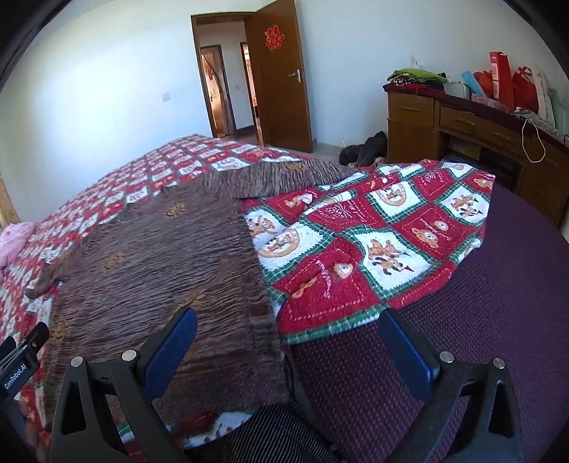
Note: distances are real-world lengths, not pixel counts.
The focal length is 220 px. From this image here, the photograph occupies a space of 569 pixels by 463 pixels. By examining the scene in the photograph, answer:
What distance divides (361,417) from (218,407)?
0.377ft

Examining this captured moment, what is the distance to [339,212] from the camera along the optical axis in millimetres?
281

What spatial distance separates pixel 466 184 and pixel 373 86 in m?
1.74

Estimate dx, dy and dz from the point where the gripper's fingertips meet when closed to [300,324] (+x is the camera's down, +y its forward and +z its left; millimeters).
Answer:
(28, 42, -10)

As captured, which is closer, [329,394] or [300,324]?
[329,394]

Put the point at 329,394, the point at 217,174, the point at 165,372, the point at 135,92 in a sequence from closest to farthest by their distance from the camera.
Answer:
the point at 165,372 → the point at 329,394 → the point at 217,174 → the point at 135,92

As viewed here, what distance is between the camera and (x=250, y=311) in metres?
0.18

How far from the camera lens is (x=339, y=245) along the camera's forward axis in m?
0.22

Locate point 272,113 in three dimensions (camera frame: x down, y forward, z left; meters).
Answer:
(-1.739, 2.516, 0.191)

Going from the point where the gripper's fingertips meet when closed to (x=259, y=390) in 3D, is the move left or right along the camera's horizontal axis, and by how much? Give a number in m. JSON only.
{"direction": "left", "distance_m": 0.024}

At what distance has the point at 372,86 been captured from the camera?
140.9 cm

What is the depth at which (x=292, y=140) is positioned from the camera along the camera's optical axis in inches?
99.30

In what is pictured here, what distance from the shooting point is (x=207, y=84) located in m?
1.93

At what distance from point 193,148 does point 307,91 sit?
182.2cm

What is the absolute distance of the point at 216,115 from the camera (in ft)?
12.06

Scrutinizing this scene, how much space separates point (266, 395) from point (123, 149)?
259.7cm

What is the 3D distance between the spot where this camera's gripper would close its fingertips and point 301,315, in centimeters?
5.2

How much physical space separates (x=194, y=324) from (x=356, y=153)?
1.77m

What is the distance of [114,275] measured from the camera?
10.63 inches

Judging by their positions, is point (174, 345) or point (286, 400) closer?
point (174, 345)

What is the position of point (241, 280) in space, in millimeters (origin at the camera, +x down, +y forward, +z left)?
(34, 210, 45)

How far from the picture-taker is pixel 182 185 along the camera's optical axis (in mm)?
479

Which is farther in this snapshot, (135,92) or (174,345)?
(135,92)

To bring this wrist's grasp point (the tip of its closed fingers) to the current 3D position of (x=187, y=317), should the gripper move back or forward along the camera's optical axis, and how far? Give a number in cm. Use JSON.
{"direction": "back", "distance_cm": 3.4}

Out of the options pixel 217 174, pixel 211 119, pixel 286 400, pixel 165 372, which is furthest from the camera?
pixel 211 119

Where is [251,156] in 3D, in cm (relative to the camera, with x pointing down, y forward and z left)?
(-25.4, 58.8, 10.0)

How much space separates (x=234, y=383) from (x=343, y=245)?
0.549 feet
